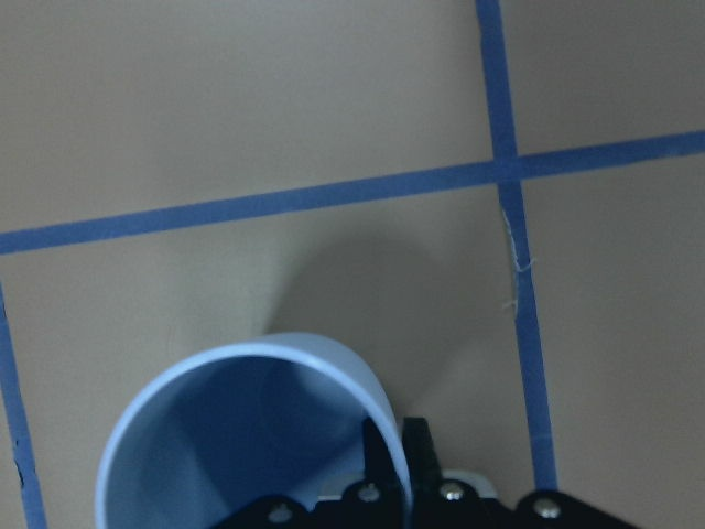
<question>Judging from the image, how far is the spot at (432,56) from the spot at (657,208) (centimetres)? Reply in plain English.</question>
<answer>A straight line from the spot at (432,56) to the spot at (657,208) would be 11.8 cm long.</answer>
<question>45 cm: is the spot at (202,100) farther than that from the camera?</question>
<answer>no</answer>
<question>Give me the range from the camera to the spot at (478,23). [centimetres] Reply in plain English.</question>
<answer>The depth at the spot at (478,23) is 22.2 cm.</answer>
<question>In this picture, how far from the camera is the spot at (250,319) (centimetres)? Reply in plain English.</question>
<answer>Seen from the camera, the spot at (250,319) lies at a depth of 23.7 cm.</answer>
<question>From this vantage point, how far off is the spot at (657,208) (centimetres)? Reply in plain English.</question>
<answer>The camera sees the spot at (657,208) at a depth of 22.1 cm.</answer>
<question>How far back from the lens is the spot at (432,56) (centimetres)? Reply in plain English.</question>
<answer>The z-distance from the camera to the spot at (432,56) is 22.4 cm.</answer>
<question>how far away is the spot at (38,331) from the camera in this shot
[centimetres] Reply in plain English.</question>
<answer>Relative to the camera, the spot at (38,331) sits at a depth of 24.5 cm.</answer>
